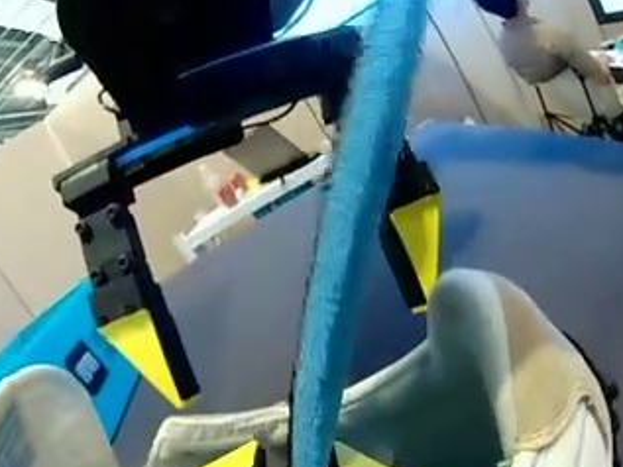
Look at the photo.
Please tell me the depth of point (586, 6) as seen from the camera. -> 1785 millimeters
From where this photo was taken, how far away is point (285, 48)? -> 145 millimeters
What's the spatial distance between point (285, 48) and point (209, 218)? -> 1794 millimeters
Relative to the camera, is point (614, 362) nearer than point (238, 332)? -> yes
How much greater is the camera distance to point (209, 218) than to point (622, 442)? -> 1752 millimeters
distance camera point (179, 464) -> 111 millimeters
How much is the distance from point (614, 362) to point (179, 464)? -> 207 millimeters
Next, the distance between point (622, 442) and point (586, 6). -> 2668 millimeters
